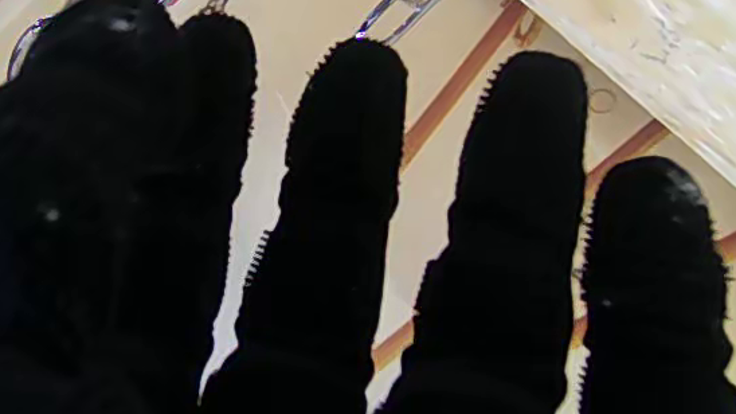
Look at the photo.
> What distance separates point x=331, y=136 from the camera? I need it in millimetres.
127 millimetres
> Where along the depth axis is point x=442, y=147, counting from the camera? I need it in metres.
0.450 metres
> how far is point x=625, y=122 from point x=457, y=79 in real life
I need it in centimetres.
9.3 centimetres
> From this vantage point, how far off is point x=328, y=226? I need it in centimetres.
12.3 centimetres
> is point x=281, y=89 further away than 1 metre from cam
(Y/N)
N
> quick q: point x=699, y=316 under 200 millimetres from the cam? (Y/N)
Y
